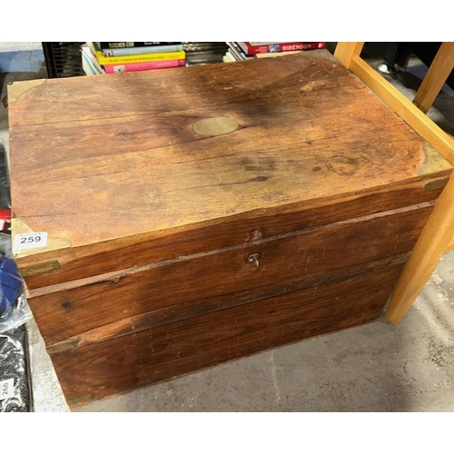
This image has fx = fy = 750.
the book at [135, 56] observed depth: 168 cm
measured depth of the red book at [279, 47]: 168 cm
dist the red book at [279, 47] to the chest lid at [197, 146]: 55 cm
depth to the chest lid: 123 cm
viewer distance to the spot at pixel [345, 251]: 128 cm
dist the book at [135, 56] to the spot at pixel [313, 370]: 80 cm
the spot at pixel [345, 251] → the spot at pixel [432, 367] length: 33 cm
